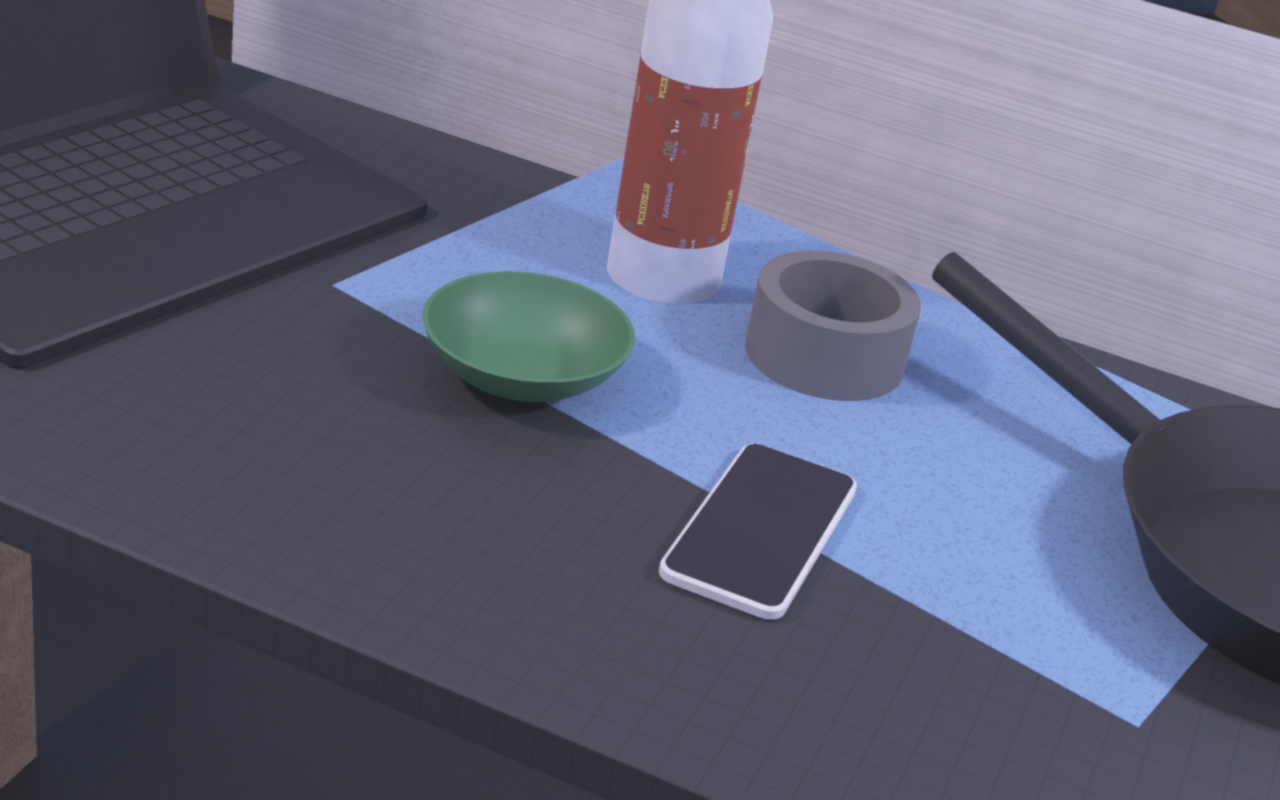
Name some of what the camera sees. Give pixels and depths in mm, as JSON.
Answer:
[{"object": "bowl", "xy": [527, 334], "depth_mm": 1150}, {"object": "phone", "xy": [759, 531], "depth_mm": 1010}]

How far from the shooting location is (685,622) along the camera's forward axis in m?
0.950

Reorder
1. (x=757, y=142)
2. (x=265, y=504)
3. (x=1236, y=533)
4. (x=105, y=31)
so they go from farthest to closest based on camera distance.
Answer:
(x=757, y=142) > (x=105, y=31) > (x=1236, y=533) > (x=265, y=504)

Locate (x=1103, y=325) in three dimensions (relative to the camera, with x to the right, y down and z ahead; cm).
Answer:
(39.7, -6.4, 163.0)

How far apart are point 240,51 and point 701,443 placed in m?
0.960

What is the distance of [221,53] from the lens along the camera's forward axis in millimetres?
3456

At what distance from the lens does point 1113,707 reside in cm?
94.3

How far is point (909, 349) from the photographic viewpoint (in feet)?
3.828

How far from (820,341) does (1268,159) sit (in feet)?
1.864

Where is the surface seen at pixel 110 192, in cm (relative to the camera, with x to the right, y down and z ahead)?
(-33.6, -13.2, 120.8)

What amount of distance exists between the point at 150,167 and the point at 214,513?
364mm

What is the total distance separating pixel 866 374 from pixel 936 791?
33.3 centimetres

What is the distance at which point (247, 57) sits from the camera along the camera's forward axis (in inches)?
73.46

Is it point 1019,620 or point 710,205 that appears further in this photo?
point 710,205

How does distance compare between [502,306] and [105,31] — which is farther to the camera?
[105,31]

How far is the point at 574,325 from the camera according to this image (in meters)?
1.150

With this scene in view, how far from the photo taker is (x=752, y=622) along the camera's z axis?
95.8cm

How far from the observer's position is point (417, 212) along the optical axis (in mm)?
1260
